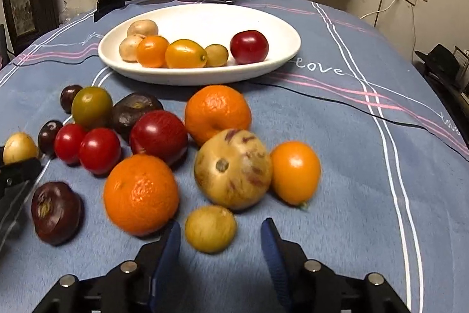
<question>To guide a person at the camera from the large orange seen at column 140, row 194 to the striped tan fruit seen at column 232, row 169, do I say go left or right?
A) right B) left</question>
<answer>A) right</answer>
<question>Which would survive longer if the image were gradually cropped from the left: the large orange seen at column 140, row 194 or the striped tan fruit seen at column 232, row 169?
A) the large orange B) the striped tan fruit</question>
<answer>B) the striped tan fruit</answer>
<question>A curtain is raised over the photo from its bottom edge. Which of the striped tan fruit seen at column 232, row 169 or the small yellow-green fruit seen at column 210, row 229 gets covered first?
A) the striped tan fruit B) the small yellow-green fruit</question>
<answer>B) the small yellow-green fruit</answer>
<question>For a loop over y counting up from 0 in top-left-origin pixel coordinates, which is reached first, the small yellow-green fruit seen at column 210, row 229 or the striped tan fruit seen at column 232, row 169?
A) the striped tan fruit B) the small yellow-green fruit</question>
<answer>A) the striped tan fruit</answer>
